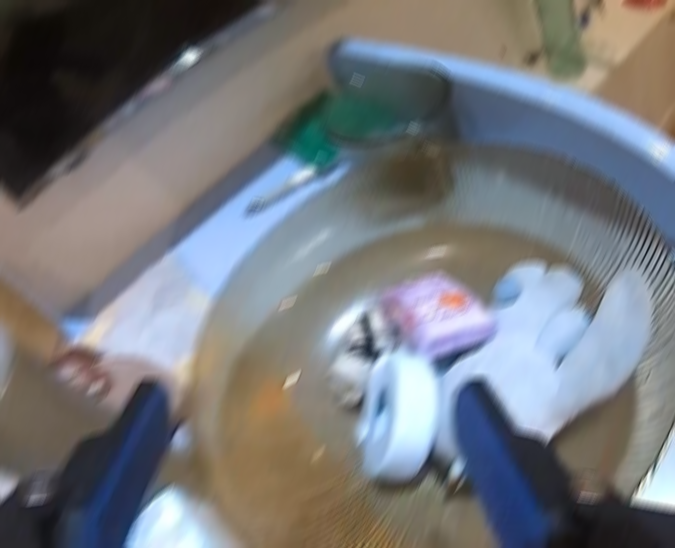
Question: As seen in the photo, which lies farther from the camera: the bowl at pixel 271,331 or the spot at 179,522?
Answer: bowl at pixel 271,331

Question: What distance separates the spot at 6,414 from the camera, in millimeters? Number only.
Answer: 189

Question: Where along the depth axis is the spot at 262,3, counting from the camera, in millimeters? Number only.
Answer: 387

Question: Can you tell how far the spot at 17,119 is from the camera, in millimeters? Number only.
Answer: 321

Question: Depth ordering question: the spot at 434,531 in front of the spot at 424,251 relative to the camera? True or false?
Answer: True.

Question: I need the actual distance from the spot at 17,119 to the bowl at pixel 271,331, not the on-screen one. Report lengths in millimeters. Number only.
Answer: 263

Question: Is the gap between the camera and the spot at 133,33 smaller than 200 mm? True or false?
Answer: False.

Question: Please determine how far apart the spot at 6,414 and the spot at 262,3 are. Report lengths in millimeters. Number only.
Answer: 375

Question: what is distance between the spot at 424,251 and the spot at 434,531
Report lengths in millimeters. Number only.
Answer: 201

